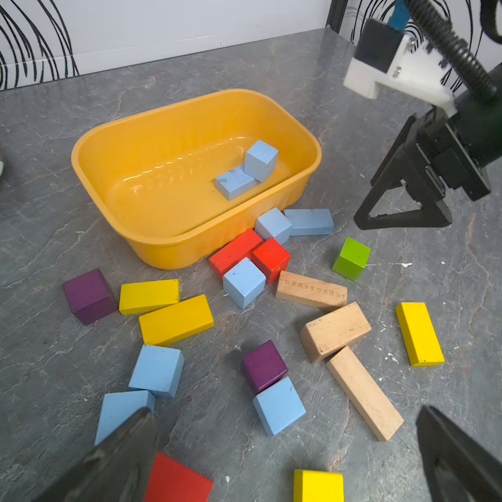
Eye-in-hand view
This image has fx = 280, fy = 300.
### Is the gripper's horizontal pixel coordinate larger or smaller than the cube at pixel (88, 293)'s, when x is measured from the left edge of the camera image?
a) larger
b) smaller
a) larger

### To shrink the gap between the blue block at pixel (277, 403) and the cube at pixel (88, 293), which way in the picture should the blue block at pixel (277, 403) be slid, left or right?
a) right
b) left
b) left

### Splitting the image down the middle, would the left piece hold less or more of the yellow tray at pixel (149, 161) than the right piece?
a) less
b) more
b) more

